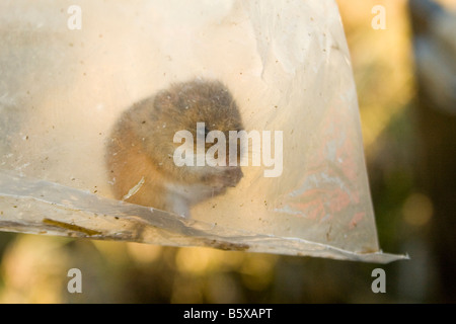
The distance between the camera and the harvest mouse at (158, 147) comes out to 15.3 cm.
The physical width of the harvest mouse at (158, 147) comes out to 3.6 cm.
